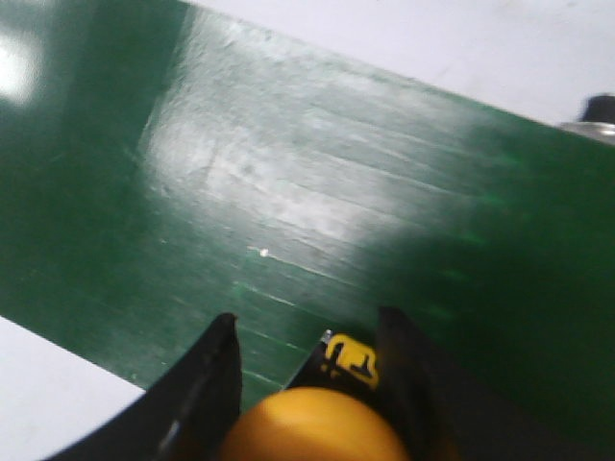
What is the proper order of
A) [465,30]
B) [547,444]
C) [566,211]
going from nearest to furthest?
[547,444] < [566,211] < [465,30]

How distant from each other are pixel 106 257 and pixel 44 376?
13.0cm

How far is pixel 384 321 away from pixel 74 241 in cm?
14.5

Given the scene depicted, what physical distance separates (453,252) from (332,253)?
0.142 ft

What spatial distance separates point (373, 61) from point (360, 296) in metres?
0.13

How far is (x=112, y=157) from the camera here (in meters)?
0.19

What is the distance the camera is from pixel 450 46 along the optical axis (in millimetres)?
237

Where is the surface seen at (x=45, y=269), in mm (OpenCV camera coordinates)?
(-108, 21, 198)

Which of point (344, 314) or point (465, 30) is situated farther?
point (465, 30)

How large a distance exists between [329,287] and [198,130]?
0.08 m

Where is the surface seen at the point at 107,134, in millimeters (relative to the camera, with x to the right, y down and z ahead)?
(-81, -35, 195)

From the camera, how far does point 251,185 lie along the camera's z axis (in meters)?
0.18

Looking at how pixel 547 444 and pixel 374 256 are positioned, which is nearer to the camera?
pixel 547 444

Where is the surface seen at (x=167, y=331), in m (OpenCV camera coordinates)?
(-0.054, 0.044, 0.187)

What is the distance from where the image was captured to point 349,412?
8.9 cm

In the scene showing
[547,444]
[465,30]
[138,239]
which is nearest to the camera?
[547,444]

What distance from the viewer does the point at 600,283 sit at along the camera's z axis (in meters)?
0.16

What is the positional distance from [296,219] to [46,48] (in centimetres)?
13.1

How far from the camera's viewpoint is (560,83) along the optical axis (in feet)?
0.74

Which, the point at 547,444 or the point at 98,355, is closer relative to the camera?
the point at 547,444

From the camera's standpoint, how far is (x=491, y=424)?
67 mm

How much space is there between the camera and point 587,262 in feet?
0.53

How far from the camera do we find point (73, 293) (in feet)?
0.64
